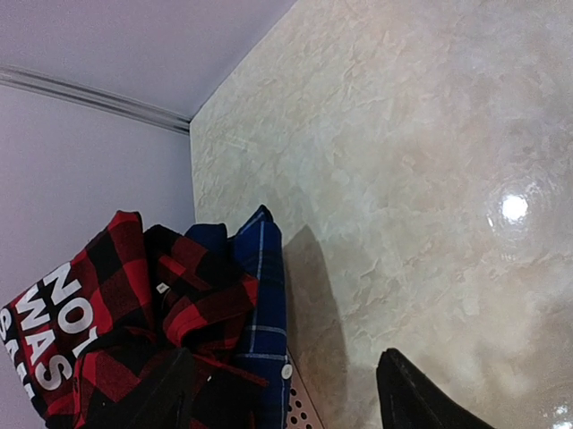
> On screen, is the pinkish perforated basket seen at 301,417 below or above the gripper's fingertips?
Below
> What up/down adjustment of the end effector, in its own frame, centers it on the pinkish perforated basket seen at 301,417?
230 millimeters down
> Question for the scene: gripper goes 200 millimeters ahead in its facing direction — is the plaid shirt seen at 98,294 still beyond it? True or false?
False
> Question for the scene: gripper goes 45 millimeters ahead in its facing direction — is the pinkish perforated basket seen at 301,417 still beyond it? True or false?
True
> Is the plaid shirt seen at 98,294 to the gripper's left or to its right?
left
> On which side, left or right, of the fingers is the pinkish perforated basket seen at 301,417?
right
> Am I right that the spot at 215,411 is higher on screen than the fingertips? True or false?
False
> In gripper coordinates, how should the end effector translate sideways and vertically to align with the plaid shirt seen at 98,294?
167 millimeters left, 80 millimeters down
